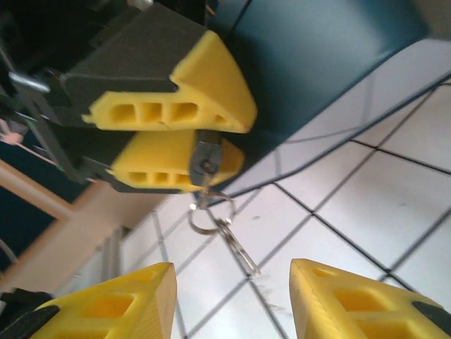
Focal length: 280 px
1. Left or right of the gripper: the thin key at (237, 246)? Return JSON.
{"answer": "right"}
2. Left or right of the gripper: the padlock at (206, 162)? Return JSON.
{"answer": "left"}
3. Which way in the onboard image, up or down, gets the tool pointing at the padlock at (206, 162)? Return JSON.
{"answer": "up"}
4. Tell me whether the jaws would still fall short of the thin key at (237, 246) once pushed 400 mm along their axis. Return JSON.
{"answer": false}
